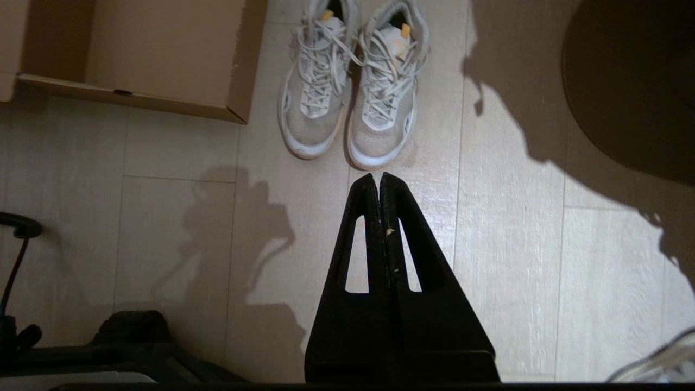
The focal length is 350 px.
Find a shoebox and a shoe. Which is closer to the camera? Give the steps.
Shoebox: at (158, 55), depth ≈ 63.1 cm
Shoe: at (394, 37), depth ≈ 53.9 cm
Comparison: 53.9 < 63.1
Closer: shoe
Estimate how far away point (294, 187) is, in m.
0.64
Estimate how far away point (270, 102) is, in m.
0.64
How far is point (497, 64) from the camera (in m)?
0.65
